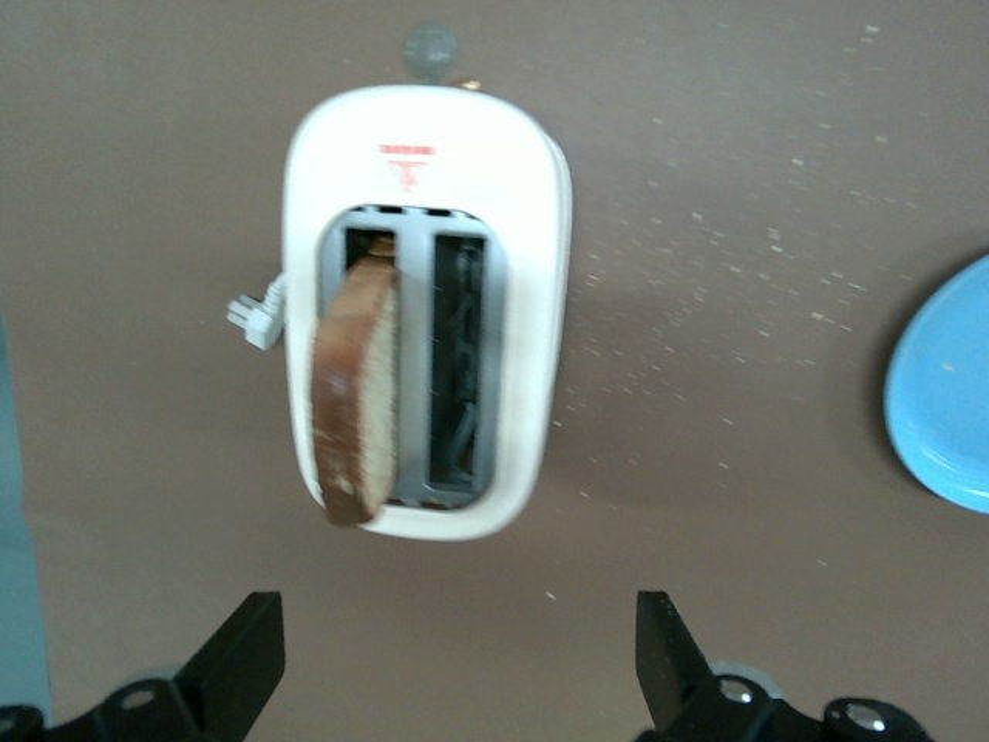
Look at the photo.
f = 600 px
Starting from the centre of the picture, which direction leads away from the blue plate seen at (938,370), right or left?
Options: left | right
left
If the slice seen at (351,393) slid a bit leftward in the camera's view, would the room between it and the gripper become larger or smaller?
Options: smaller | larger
larger
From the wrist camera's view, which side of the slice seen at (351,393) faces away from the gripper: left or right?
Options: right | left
left
